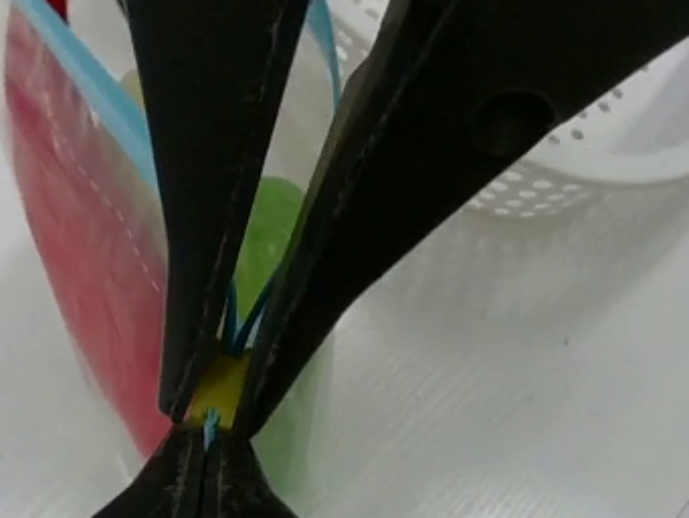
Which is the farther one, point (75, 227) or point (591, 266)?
point (591, 266)

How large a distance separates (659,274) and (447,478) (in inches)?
5.34

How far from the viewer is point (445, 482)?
12.24 inches

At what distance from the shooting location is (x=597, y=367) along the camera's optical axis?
1.125ft

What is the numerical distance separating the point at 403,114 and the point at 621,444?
28.3 centimetres

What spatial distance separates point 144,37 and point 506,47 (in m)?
0.037

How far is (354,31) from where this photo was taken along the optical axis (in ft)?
0.919

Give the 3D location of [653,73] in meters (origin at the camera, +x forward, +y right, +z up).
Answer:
(0.401, 0.142, 0.085)

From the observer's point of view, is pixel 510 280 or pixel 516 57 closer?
pixel 516 57

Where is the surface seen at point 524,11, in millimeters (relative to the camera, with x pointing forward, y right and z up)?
(75, 15, 21)

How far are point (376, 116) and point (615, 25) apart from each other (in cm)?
2.7

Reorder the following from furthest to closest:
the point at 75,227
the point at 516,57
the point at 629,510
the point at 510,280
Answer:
the point at 510,280
the point at 629,510
the point at 75,227
the point at 516,57

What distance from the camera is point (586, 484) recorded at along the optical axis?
32.2cm

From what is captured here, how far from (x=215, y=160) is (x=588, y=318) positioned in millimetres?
282

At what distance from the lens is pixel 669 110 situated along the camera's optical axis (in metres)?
0.381

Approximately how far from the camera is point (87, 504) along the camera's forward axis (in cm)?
28.0

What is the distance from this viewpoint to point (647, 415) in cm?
33.9

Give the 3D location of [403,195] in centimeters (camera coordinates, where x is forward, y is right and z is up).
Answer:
(9.6, 0.7, 0.7)

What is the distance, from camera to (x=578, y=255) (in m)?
0.361

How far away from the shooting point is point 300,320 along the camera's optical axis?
0.116 meters

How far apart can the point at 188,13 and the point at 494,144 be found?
3.5cm

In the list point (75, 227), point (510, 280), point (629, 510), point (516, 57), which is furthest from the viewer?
point (510, 280)

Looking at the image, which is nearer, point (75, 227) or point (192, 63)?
point (192, 63)
